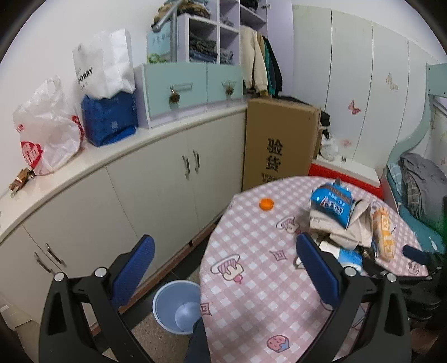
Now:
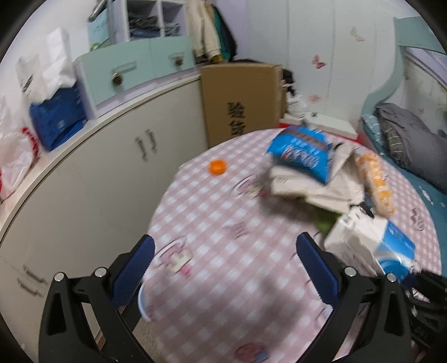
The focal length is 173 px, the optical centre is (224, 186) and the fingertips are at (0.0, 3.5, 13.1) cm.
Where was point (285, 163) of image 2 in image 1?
[321, 208]
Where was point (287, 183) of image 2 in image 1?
[320, 223]
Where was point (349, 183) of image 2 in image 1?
[362, 230]
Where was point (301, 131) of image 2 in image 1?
[335, 187]
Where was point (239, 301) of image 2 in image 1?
[274, 305]
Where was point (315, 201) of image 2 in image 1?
[337, 240]
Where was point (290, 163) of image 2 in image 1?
[325, 209]
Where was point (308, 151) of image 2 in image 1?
[337, 203]
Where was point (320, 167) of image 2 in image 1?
[344, 215]
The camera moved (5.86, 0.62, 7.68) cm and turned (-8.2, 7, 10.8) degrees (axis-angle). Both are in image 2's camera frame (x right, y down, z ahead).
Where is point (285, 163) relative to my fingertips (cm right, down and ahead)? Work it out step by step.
In image 1: (321, 208)
Lens distortion: too large to triangulate
Depth by eye ≈ 20.1 cm
Right of the camera ≈ 7.5 cm
Down from the camera ≈ -2.8 cm
Offset = (right, down, depth) - fingertips = (7.5, -2.8, 20.1) - (0.0, 3.5, 13.1) = (7.5, -6.3, 7.0) cm
Between the fingers? no
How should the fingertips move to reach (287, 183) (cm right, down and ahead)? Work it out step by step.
In image 1: (320, 223)
Lens distortion: too large to triangulate
Depth by eye ≈ 18.9 cm
Right of the camera ≈ 7.2 cm
Down from the camera ≈ -0.4 cm
Offset = (right, down, depth) - fingertips = (7.2, -0.4, 18.9) - (0.0, 3.5, 13.1) = (7.2, -3.9, 5.8) cm
Between the fingers? no
